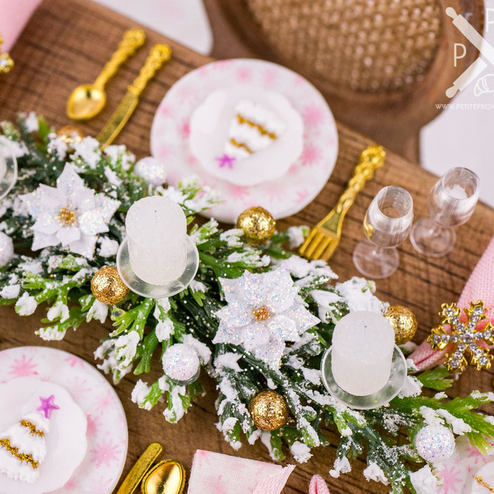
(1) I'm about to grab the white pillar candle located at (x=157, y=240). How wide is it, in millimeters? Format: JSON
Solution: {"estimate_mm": 7}
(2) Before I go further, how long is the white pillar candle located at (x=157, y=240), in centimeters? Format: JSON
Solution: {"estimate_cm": 1.0}
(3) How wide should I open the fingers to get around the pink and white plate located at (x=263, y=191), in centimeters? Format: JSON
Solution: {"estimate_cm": 2.4}
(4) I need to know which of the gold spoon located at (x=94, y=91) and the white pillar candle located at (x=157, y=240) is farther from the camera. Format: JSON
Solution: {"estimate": "gold spoon"}
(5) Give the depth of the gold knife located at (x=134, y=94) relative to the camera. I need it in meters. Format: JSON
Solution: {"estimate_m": 0.133}
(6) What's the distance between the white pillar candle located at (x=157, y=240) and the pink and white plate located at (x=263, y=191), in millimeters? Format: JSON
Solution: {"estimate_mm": 28}
